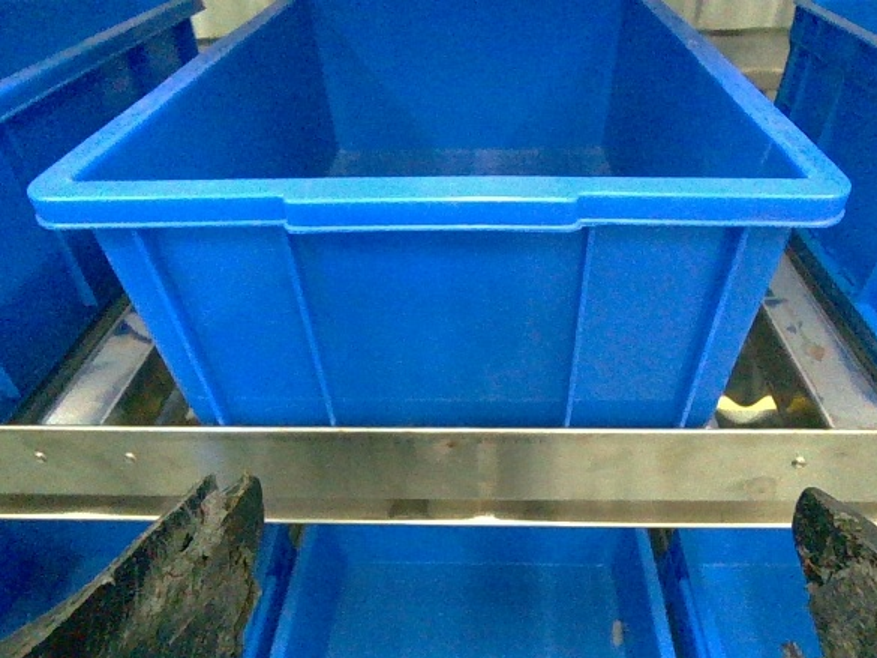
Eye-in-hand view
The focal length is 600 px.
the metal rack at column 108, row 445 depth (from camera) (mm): 322
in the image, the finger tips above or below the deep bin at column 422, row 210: below
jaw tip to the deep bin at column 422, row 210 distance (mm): 170
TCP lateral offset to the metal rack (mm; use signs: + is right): -210
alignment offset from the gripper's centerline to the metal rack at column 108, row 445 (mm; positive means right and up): -210, -129
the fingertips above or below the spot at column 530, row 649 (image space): above
